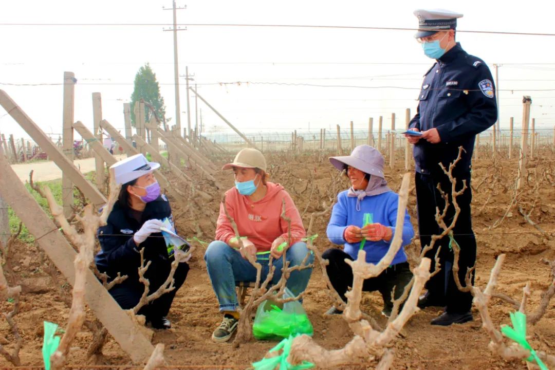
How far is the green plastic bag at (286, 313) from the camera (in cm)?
262.5
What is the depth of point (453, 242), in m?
2.830
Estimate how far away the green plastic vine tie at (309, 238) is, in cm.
269.5
